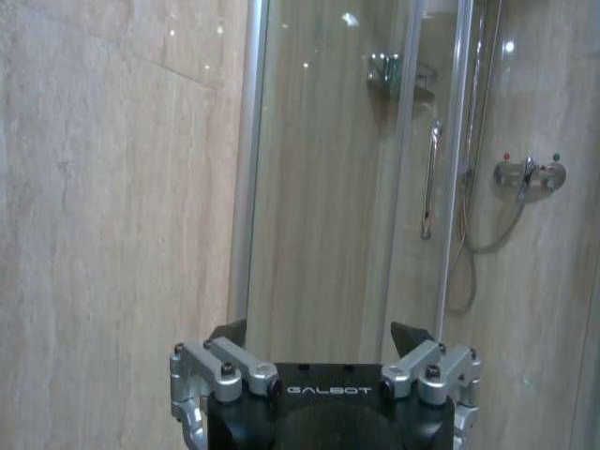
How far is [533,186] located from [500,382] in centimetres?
53.4

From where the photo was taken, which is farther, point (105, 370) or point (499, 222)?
point (499, 222)

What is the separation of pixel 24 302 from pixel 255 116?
472mm

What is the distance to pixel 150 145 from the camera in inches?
21.25

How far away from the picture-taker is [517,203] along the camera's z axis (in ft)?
3.56

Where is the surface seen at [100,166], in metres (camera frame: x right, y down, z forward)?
(-0.328, -0.074, 0.481)

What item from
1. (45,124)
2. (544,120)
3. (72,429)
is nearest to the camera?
(45,124)

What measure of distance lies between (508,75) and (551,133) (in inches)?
8.50

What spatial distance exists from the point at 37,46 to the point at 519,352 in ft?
4.52

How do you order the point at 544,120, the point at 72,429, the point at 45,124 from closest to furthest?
1. the point at 45,124
2. the point at 72,429
3. the point at 544,120

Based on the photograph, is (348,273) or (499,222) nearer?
(348,273)

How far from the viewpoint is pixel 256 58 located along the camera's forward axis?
2.256 feet

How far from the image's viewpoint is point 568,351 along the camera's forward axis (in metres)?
0.99

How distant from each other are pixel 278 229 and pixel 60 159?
38.6 centimetres

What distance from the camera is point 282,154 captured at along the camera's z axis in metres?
0.68

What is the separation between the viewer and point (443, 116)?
520mm

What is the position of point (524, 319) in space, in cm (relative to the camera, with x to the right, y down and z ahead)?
(74.9, 23.6, 105.8)

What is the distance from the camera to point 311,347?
0.62m

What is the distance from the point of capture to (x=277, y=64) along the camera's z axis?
692 mm

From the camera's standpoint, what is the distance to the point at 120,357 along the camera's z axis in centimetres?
52.8

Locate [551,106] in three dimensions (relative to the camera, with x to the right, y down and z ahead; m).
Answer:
(0.838, -0.314, 1.053)

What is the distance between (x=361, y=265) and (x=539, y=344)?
0.86 meters

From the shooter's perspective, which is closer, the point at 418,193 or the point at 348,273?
the point at 418,193
